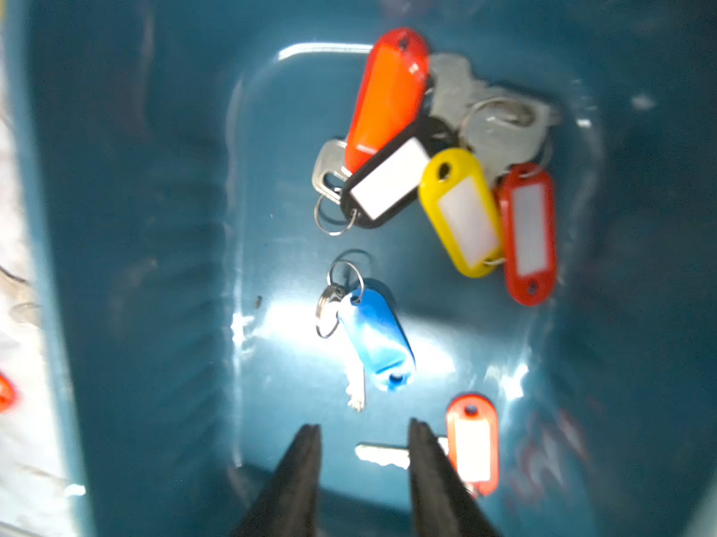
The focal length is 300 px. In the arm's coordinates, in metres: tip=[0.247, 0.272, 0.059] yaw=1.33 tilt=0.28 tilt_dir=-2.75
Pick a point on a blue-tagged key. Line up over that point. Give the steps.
Blue-tagged key: at (375, 339)
Where the gripper would land: (383, 367)
Error right in the image ~ -0.004 m
Error up in the image ~ 0.012 m
Image right, in the arm's axes = (cos(yaw), sin(yaw)) = (cos(1.33), sin(1.33)) = (0.238, 0.971)
Image up, in the arm's axes = (-sin(yaw), cos(yaw)) = (-0.971, 0.238)
Move = error right * image right + error up * image up = -0.004 * (0.238, 0.971) + 0.012 * (-0.971, 0.238) = (-0.013, -0.001) m
Target = tip + move = (0.247, 0.272) + (-0.013, -0.001) = (0.234, 0.271) m
Length of the move = sqrt((-0.013)**2 + (-0.001)**2) = 0.013 m
Lined up already (within 0.02 m)? 0.013 < 0.02, so yes
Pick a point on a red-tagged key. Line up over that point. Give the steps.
Red-tagged key: at (472, 444)
Where the gripper would land: (383, 367)
Error right in the image ~ 0.041 m
Error up in the image ~ -0.032 m
Image right, in the arm's axes = (cos(yaw), sin(yaw)) = (cos(1.33), sin(1.33)) = (0.238, 0.971)
Image up, in the arm's axes = (-sin(yaw), cos(yaw)) = (-0.971, 0.238)
Move = error right * image right + error up * image up = 0.041 * (0.238, 0.971) + (-0.032) * (-0.971, 0.238) = (0.041, 0.032) m
Target = tip + move = (0.247, 0.272) + (0.041, 0.032) = (0.288, 0.304) m
Length of the move = sqrt(0.041**2 + 0.032**2) = 0.052 m
Lined up already (within 0.02 m)? 0.052 >= 0.02, so no
